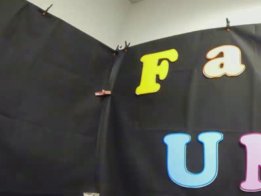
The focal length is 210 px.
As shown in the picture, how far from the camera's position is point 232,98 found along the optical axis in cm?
100.1

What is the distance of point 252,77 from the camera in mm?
983

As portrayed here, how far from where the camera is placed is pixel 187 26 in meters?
1.583

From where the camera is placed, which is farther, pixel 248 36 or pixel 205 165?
pixel 248 36

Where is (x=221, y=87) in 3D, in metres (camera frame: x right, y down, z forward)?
(0.474, -0.074, 1.066)

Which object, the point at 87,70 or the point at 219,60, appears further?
the point at 87,70

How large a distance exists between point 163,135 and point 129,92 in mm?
448

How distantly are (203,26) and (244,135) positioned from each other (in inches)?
40.31

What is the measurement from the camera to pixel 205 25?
4.828ft

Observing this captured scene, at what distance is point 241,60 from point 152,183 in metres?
0.926

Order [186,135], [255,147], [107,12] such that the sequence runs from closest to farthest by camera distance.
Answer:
[255,147] < [186,135] < [107,12]

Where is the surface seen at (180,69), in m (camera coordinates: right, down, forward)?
(0.290, -0.199, 1.282)

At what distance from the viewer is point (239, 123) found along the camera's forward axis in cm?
91.9

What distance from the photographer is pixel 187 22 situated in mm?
1616

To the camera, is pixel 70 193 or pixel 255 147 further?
pixel 70 193

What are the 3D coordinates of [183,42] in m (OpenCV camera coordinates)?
(0.315, -0.420, 1.377)

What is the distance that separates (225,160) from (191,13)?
1.390 metres

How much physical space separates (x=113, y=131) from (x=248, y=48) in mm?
998

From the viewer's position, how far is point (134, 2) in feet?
7.679

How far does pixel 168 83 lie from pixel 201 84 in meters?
0.211

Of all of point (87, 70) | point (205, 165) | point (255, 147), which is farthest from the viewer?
point (87, 70)

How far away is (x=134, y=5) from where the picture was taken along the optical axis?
230.2cm

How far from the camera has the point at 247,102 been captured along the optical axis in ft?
3.087
